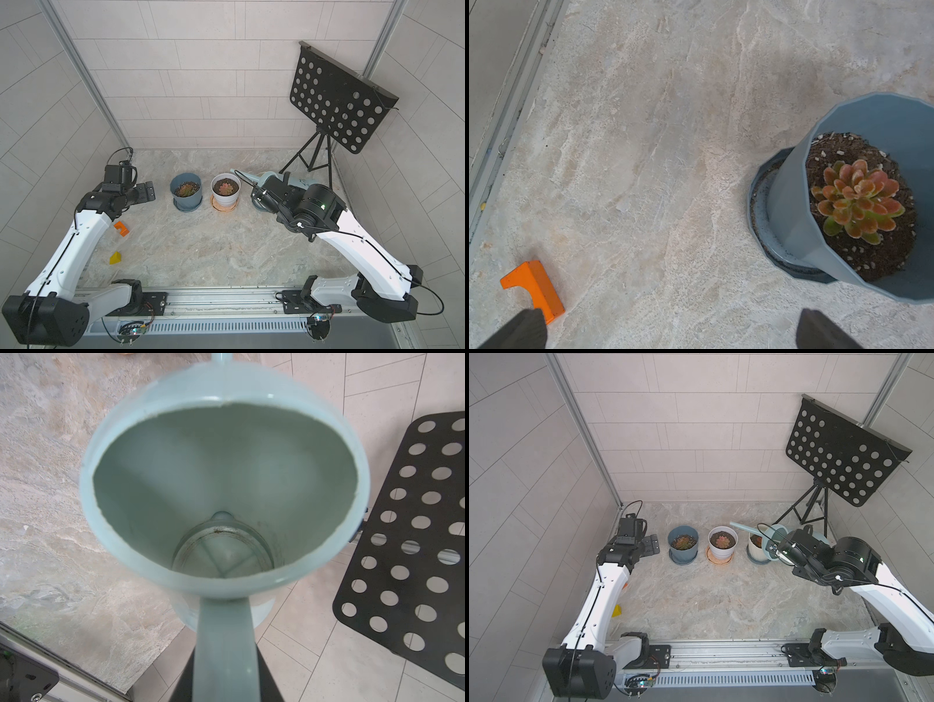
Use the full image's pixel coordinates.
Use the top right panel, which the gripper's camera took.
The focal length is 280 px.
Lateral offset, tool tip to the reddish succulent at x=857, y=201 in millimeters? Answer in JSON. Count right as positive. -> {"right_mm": 149}
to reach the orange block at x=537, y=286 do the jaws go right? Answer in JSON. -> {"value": false}
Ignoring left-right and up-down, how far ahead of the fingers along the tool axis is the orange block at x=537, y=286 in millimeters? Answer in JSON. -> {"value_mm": 126}
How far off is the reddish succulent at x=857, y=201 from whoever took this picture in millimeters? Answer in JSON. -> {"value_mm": 224}
